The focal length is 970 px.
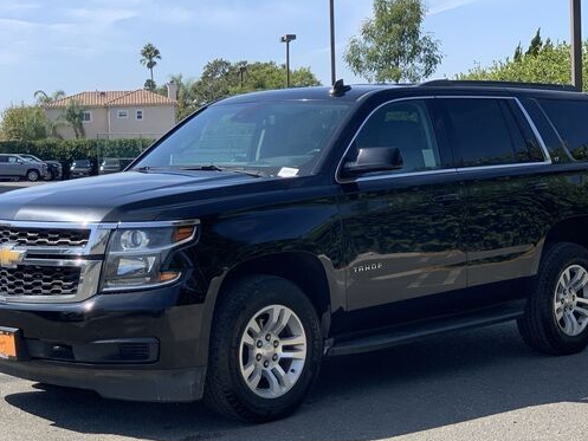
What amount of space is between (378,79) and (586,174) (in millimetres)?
25889

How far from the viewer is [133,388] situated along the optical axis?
5235 millimetres

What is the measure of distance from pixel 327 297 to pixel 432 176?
1.25 meters

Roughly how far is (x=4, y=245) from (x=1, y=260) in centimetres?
9

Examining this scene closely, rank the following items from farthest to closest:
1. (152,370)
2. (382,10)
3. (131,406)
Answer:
(382,10) → (131,406) → (152,370)

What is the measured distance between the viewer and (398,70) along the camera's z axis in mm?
32455

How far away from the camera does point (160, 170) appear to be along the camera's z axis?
663cm

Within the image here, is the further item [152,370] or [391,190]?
[391,190]

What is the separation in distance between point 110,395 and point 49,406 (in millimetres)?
1044

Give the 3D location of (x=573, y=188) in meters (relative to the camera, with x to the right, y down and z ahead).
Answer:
(2.17, -0.25, 7.57)

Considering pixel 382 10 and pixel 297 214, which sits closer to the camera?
pixel 297 214

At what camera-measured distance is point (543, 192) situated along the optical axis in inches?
288

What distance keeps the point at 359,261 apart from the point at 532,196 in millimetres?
1874

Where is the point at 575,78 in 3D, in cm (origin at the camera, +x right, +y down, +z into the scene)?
(489, -246, 1687)

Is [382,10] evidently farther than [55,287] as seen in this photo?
Yes

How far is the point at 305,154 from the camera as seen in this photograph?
624 centimetres

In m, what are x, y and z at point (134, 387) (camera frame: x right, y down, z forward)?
(-0.86, 0.90, 5.24)

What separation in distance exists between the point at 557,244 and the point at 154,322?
3.70m

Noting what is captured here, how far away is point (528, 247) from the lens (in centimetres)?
718

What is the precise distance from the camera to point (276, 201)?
18.8 feet

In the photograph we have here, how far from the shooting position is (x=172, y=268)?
520cm

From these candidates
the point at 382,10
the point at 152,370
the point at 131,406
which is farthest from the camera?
the point at 382,10

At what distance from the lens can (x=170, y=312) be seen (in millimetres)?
5166
